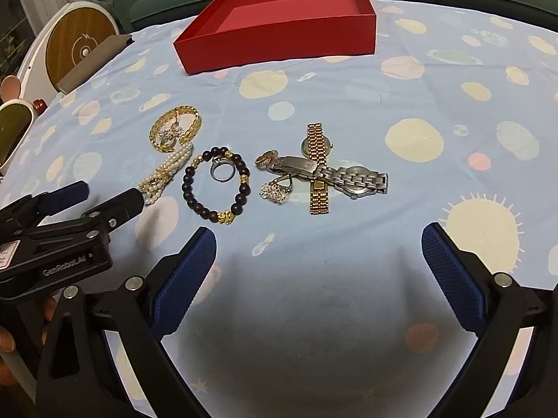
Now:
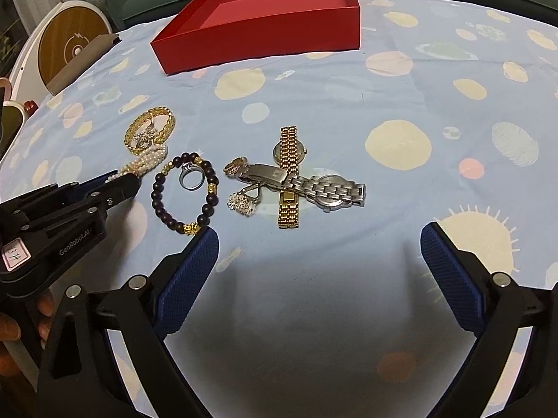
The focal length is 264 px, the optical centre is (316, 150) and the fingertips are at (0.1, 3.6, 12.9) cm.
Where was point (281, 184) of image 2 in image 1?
[311, 174]
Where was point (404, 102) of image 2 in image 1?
[417, 102]
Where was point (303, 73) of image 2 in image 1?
[323, 76]
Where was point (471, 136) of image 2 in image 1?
[478, 134]
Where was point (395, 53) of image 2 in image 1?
[407, 58]
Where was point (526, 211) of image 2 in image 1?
[528, 200]
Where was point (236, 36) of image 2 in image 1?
[258, 40]
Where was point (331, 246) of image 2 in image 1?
[358, 230]
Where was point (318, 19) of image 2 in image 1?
[335, 25]
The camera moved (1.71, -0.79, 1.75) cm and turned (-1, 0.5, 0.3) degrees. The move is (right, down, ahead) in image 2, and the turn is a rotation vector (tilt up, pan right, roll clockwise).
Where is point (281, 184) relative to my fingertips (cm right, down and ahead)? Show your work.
In image 1: (311, 174)
Lens distortion: small
Corrected for the turn = (311, 174) rotated by (1, -0.5, -0.3) degrees = (309, 169)
Disparity in x = 309 - 281 = 28 px
Pixels from centre = 309 - 316 = -7 px
Depth = (focal length * move right - pixels from centre * move ahead) / disparity = (264 * 1.71 - (-7) * 1.75) / 28 = (451.44 - (-12.25)) / 28 = 463.69 / 28 = 16.6 cm
Right of the camera = (x - centre x) * depth / focal length = (281 - 316) * 16.6 / 264 = -2.2 cm
Down from the camera = (y - centre y) * depth / focal length = (184 - 150) * 16.6 / 264 = 2.1 cm
Offset = (right, down, depth) - fingertips = (-2.2, 2.1, 16.6) - (0.1, 3.6, 12.9) = (-2.3, -1.5, 3.7) cm
Between the fingers? no
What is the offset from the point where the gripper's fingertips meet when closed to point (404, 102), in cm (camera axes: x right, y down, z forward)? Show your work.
In image 1: (417, 102)
Lens distortion: too large to triangulate
Estimated depth ≈ 20.9 cm
Right of the camera ≈ 7.3 cm
Down from the camera ≈ -4.0 cm
Offset = (right, down, depth) - fingertips = (7.3, -4.0, 20.9) - (0.1, 3.6, 12.9) = (7.2, -7.6, 8.0) cm
Between the fingers? no
